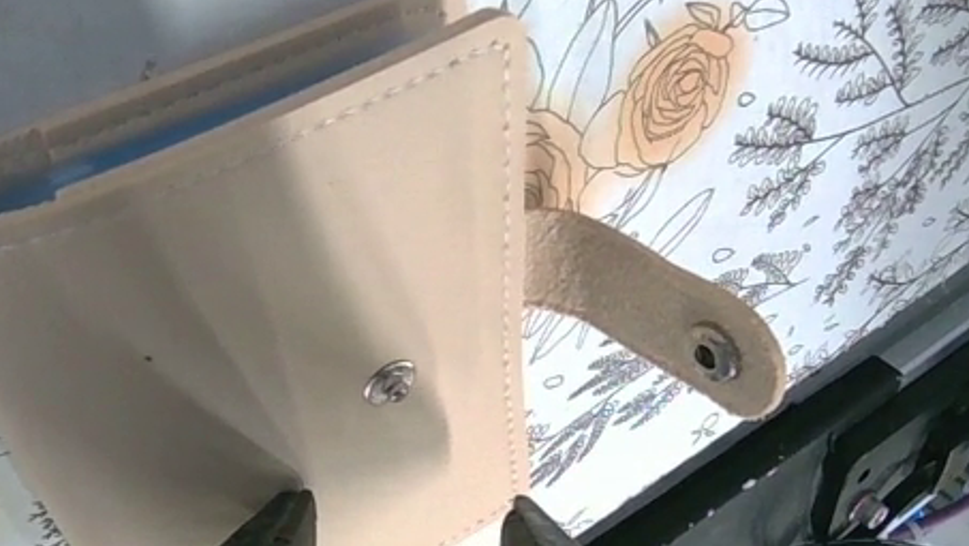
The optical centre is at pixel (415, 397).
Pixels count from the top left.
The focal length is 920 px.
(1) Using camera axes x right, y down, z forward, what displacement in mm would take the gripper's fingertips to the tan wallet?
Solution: (-21, -34, -37)
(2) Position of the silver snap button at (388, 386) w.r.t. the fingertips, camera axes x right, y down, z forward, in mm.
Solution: (-2, -20, -8)
